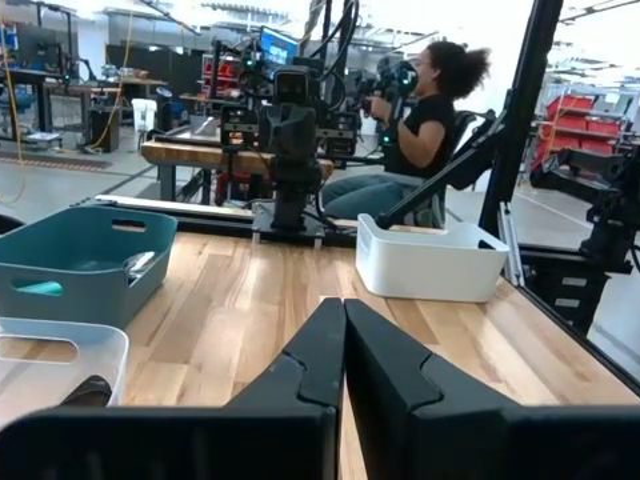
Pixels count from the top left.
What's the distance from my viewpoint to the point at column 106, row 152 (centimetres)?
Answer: 521.2 cm
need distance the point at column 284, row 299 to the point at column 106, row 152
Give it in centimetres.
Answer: 545.3 cm
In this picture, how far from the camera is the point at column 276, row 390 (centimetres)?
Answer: 6.1 cm
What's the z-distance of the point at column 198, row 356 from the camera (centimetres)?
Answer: 41.0 cm
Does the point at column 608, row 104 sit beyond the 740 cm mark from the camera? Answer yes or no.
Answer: no
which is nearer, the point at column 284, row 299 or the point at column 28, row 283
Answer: the point at column 28, row 283
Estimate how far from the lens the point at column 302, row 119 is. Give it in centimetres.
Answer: 54.7 cm
